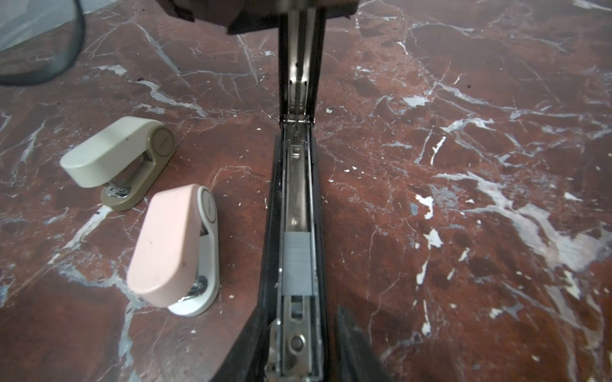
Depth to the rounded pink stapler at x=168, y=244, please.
96 mm
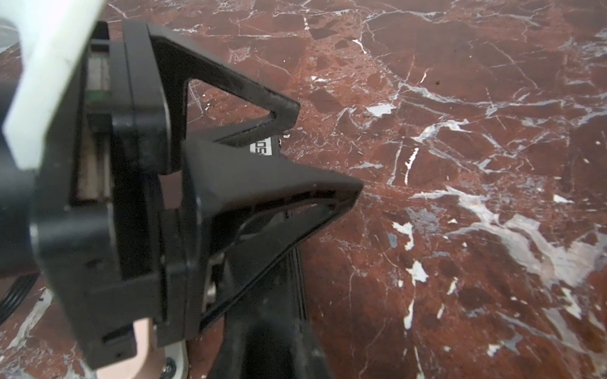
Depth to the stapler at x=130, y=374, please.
112 mm
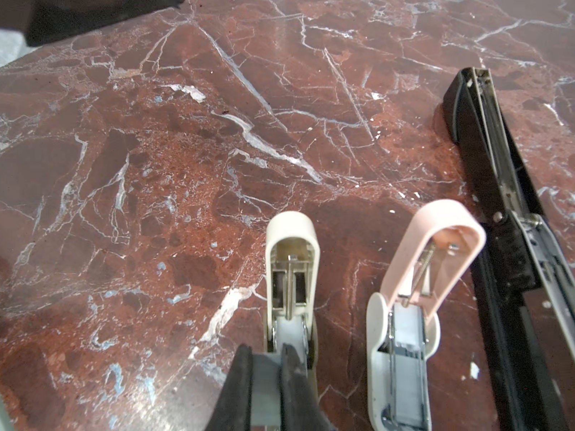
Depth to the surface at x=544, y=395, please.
130 mm
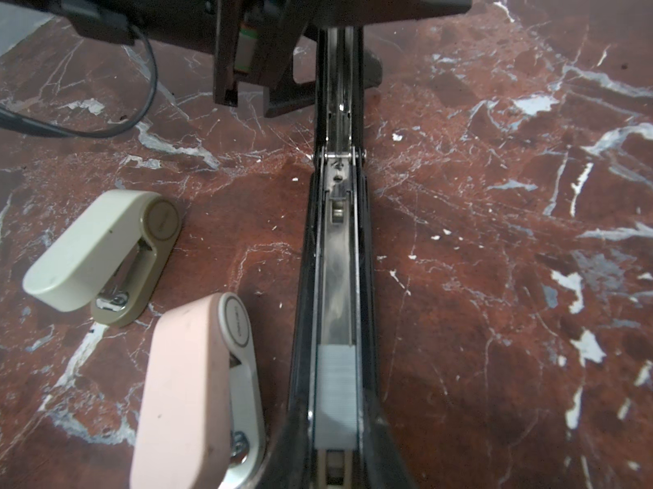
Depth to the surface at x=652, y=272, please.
108 mm
